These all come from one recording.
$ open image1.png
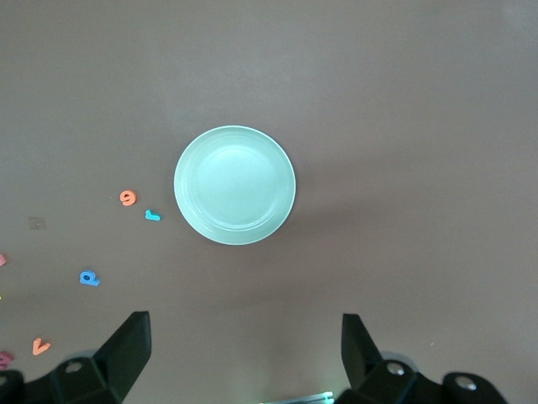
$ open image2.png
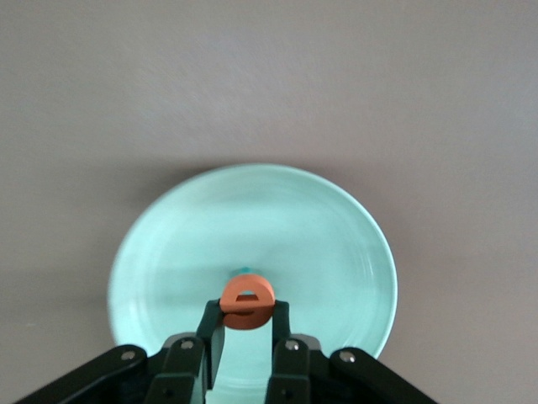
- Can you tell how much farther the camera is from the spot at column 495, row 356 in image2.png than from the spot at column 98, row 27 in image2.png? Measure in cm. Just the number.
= 8
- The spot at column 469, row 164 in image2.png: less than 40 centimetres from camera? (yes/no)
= Yes
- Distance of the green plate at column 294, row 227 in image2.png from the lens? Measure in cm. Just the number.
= 24
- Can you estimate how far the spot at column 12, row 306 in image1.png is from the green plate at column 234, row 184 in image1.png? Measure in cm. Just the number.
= 49
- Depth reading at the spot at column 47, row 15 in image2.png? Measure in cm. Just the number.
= 20
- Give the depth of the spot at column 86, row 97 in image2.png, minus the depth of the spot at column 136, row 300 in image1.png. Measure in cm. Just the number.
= -40
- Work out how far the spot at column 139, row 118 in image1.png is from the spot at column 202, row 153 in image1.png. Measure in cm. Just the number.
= 12
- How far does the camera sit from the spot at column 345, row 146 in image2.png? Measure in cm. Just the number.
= 23
